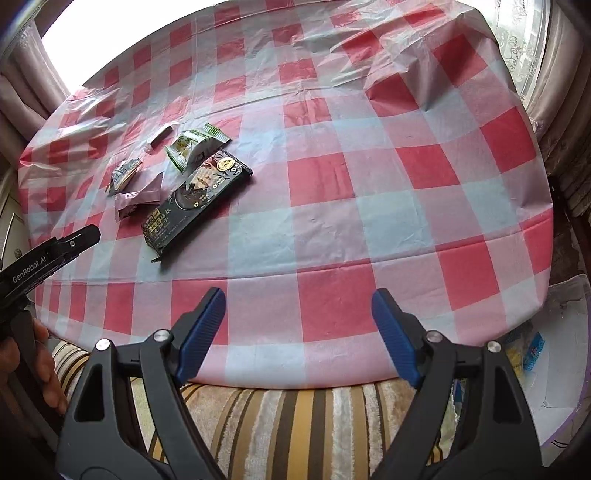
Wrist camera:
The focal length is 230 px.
How far away from the viewer does the spot at pixel (274, 155) sit? Report lengths in cm. Answer in a sentence. -> The camera is separated from the spot at pixel (274, 155) by 22.9 cm.
Okay, the spot at pixel (330, 357) versus the spot at pixel (156, 350): which one's closer to the camera? Answer in a sentence. -> Of the spot at pixel (330, 357) and the spot at pixel (156, 350), the camera is closer to the spot at pixel (156, 350).
Distance of the spot at pixel (234, 173) from the lens? Report lengths in cm. Answer in a sentence. -> Looking through the camera, the spot at pixel (234, 173) is about 20.6 cm away.
Depth check: which is nearer the camera, the spot at pixel (482, 301) or the spot at pixel (335, 183)? Answer in a sentence. -> Between the spot at pixel (482, 301) and the spot at pixel (335, 183), the one closer to the camera is the spot at pixel (482, 301).
